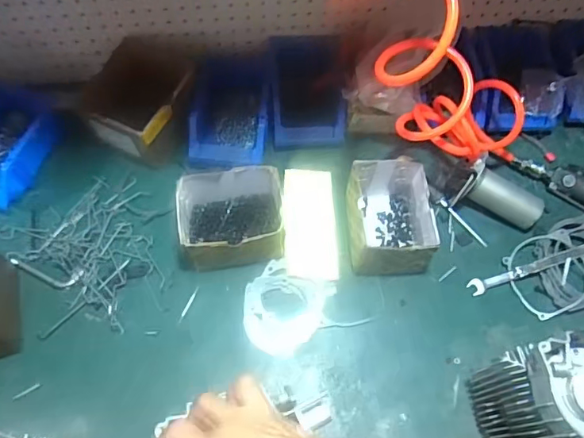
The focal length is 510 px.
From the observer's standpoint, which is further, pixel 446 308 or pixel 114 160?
pixel 114 160

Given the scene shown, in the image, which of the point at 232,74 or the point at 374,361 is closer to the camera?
the point at 374,361

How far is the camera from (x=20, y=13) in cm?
75.5

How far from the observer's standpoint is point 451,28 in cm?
50.6

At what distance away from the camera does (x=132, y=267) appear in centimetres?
74.6

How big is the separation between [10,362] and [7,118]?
1.301 feet

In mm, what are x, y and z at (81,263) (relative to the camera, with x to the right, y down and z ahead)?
(-310, 65, 744)

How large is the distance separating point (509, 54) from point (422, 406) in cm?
57.1

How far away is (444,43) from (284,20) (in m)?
0.381

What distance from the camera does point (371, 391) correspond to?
68.3 centimetres

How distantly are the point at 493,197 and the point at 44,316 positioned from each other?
685 mm

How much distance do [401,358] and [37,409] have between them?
491 millimetres

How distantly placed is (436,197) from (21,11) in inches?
27.17

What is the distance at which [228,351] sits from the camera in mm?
697

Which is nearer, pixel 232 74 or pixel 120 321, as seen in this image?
pixel 120 321

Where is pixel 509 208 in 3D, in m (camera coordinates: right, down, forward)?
(0.332, -0.016, 0.775)

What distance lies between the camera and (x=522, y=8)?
840 mm

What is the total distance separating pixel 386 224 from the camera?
0.784 meters

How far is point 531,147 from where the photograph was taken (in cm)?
84.4

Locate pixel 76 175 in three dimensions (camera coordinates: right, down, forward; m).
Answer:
(-0.345, -0.069, 0.810)

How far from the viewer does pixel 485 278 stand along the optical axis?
0.752 m
